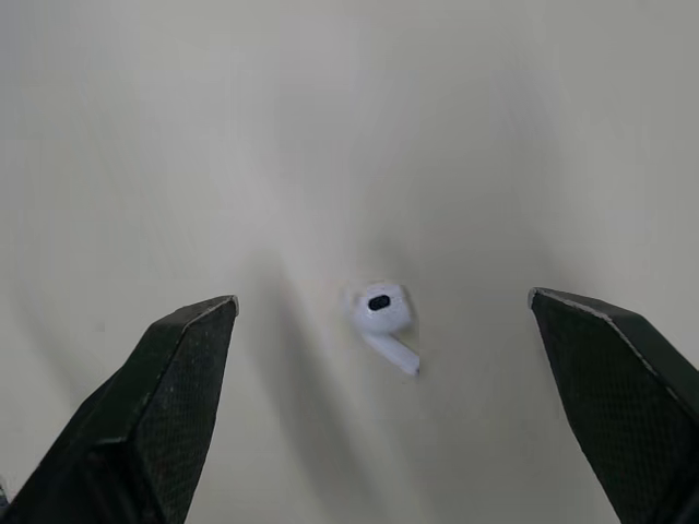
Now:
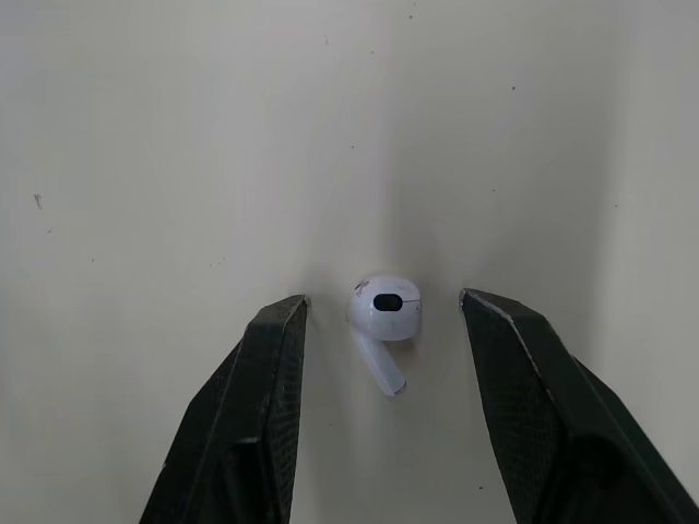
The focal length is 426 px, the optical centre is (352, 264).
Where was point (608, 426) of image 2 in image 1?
on the gripper
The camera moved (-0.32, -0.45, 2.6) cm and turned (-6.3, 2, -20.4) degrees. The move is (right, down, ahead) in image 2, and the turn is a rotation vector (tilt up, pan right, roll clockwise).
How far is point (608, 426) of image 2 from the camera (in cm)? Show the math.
Same point in image 1: it moves with the camera, so can't triangulate
Estimated depth ≈ 6.1 cm
